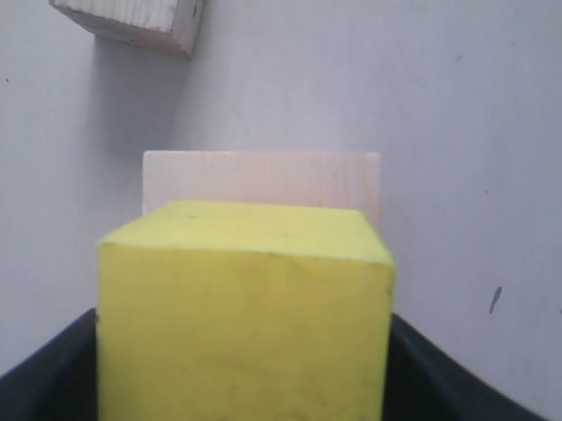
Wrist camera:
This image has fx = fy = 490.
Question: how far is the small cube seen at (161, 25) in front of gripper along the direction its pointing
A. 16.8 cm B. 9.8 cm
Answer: B

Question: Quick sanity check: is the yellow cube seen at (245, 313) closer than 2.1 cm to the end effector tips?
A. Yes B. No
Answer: B

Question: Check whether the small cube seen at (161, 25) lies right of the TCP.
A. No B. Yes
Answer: A

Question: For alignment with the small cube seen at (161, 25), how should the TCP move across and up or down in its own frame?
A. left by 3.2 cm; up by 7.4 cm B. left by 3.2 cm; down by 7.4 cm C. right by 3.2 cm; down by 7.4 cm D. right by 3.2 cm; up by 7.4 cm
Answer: A

